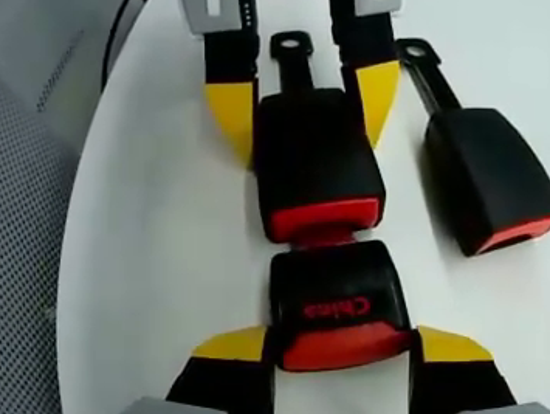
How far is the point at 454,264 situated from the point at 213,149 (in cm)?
14.1

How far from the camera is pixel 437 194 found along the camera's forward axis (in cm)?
15.5

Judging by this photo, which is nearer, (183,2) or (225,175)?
(183,2)

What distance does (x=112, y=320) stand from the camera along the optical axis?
5.71 inches

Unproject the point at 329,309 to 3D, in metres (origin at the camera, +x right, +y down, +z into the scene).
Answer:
(0.018, 0.036, 0.109)

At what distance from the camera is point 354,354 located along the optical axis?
0.346 ft

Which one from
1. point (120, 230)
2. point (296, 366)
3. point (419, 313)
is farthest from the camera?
point (120, 230)

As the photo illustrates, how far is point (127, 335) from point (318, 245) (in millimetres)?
103

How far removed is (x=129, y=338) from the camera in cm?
14.1

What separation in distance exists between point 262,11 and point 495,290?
263mm

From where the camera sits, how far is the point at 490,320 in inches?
4.91

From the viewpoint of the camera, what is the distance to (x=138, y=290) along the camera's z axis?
0.151 m

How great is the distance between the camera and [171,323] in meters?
0.143

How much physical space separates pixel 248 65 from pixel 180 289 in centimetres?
10.6

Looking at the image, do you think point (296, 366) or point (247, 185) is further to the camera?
point (247, 185)

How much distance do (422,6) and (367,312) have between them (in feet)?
0.879

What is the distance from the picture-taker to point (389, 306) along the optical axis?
108mm

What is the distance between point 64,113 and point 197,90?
0.109 metres

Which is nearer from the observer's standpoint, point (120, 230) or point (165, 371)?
point (165, 371)

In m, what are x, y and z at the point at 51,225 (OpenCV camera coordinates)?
(-0.147, 0.016, 0.179)

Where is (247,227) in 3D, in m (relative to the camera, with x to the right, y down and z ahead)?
(-0.014, 0.010, 0.160)

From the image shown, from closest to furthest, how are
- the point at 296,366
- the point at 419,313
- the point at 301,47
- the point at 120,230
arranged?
the point at 296,366 → the point at 419,313 → the point at 120,230 → the point at 301,47

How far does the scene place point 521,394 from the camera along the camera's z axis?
0.345 ft
